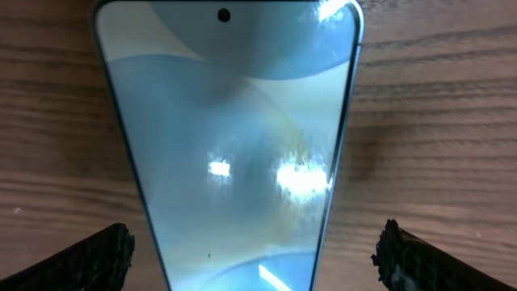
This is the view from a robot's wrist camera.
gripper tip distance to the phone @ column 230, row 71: 59 millimetres
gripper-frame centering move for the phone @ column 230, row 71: 8 millimetres to the left / 57 millimetres up
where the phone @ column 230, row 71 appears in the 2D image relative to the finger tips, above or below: above
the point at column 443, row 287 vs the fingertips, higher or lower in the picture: lower
